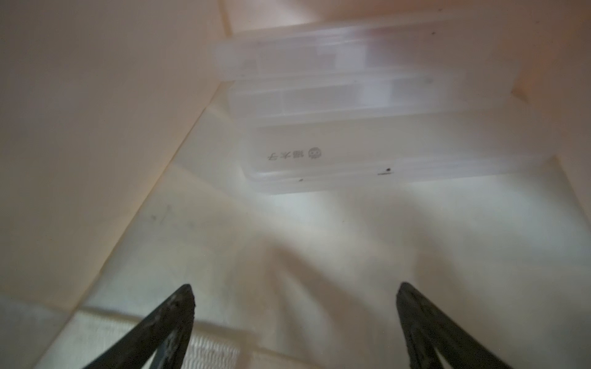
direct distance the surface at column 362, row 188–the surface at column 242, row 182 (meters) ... 0.097
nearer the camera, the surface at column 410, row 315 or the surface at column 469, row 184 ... surface at column 410, row 315
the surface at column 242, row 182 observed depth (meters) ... 0.171
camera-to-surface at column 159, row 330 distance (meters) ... 0.073
